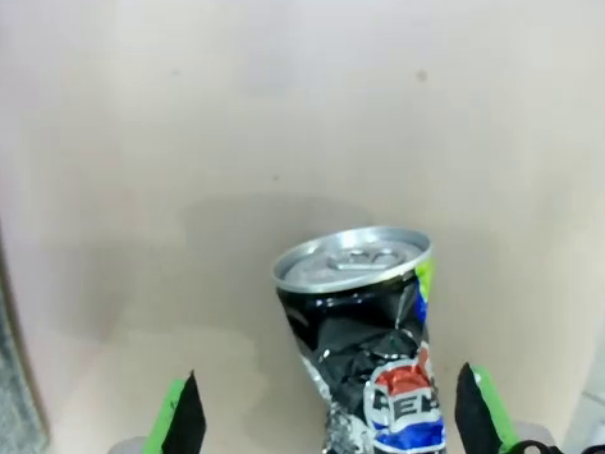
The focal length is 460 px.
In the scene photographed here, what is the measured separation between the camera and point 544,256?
0.167 metres

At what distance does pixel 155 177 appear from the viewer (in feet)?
0.554

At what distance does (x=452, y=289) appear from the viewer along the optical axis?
6.81 inches

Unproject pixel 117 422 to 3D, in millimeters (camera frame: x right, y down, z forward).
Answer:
(-89, 92, 199)

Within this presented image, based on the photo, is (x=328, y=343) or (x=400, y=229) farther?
(x=400, y=229)

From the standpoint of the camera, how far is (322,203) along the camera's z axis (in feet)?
0.551

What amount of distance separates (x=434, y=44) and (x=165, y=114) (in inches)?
3.85

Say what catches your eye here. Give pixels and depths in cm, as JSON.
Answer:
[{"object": "can", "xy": [376, 374], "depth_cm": 13.2}]

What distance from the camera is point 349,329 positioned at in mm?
127

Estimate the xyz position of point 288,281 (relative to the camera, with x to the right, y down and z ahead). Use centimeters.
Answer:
(-0.4, 1.6, 13.4)

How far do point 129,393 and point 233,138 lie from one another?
122mm

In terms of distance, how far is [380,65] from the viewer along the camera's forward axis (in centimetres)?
15.4

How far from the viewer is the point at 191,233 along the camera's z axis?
0.568 ft

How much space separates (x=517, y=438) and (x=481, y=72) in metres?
0.119

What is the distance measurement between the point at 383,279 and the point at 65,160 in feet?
0.426

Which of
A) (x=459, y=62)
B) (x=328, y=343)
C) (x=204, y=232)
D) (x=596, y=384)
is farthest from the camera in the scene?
(x=596, y=384)

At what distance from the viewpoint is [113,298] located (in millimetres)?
182

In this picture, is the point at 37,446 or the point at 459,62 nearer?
the point at 459,62
